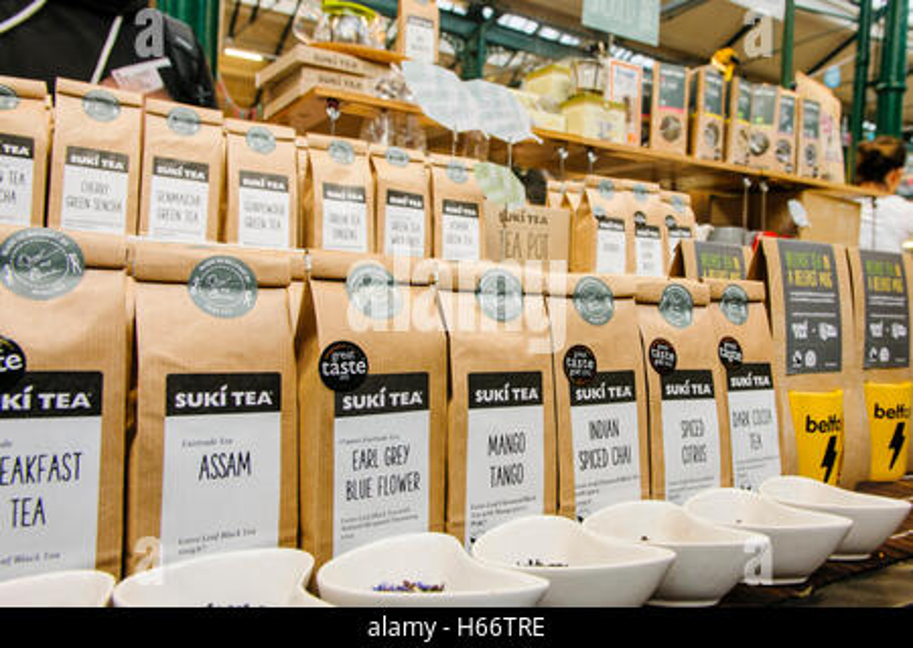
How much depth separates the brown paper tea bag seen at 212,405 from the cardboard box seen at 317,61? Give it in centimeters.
The cardboard box seen at 317,61 sits 70.7cm further back.
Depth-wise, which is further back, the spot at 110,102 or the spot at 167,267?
Looks like the spot at 110,102.
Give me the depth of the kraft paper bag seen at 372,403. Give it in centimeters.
The camera is 58.7cm from the kraft paper bag seen at 372,403.
